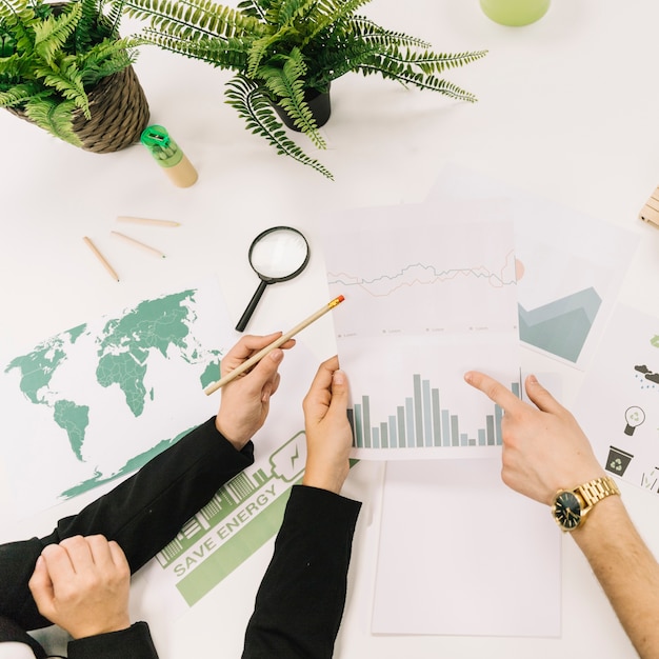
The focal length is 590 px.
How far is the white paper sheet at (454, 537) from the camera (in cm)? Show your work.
Edges: (378, 548), (560, 548)
Real span across the line of sight: about 29.1 cm
Span in the image = 560 - 378 = 182 px
Distance from the camera = focal length * real span / span in the image = 590 * 29.1 / 182 = 94.3 cm
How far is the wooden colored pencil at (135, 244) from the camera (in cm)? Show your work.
Edges: (111, 231), (165, 256)
Real span across the line of sight: about 11.7 cm
Span in the image = sqrt((165 - 111)^2 + (256 - 231)^2) = 60 px
Distance from the camera = focal length * real span / span in the image = 590 * 11.7 / 60 = 115.0 cm
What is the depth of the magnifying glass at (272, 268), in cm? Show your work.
Edges: (310, 251), (235, 328)
Real span across the line of sight: about 20.5 cm
Span in the image = sqrt((310 - 235)^2 + (328 - 251)^2) = 107 px
Distance from the camera = focal length * real span / span in the image = 590 * 20.5 / 107 = 113.0 cm
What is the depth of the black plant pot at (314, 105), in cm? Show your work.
Edges: (272, 106), (330, 85)
Real span across the line of sight: about 11.9 cm
Span in the image = sqrt((330 - 272)^2 + (106 - 85)^2) = 62 px
Distance from the camera = focal length * real span / span in the image = 590 * 11.9 / 62 = 113.2 cm
